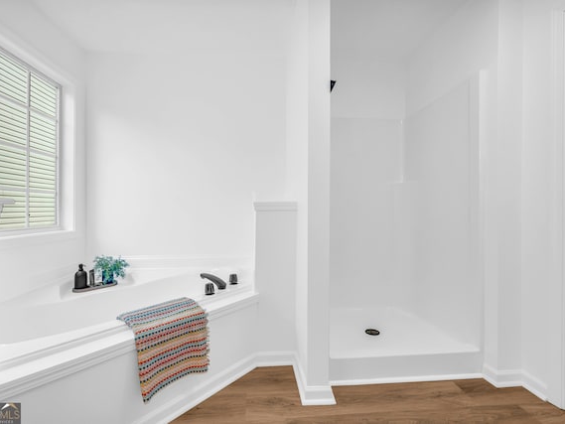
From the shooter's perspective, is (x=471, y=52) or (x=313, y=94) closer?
(x=313, y=94)

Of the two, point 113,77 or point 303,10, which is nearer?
point 303,10

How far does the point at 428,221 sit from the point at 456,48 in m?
1.33

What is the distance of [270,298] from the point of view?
199 cm

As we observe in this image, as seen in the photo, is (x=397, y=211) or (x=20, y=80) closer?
(x=20, y=80)

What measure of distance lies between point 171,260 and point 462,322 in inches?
92.2

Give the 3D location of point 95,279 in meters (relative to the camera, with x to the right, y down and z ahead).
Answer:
(-1.49, 0.54, 2.23)

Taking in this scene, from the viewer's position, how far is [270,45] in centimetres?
246

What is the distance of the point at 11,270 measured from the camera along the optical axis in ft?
5.88

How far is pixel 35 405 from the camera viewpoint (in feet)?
3.40

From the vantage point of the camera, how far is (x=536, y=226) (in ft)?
5.56

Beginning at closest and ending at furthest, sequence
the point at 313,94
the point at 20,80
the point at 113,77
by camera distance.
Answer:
the point at 313,94, the point at 20,80, the point at 113,77

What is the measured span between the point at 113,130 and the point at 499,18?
2.96 meters

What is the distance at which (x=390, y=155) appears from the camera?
2.76 meters

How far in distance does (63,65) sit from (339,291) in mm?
3008

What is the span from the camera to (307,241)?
1.62m

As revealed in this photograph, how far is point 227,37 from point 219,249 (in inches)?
71.8

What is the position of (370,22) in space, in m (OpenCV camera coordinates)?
(0.67, -1.45, 2.19)

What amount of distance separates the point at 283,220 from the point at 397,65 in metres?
2.00

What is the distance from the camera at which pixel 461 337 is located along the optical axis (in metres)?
2.00

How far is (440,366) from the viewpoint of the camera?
1.82 metres

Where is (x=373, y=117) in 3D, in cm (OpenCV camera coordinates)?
(87, -90, 273)

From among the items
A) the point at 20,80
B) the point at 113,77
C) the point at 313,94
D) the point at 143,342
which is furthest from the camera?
the point at 113,77
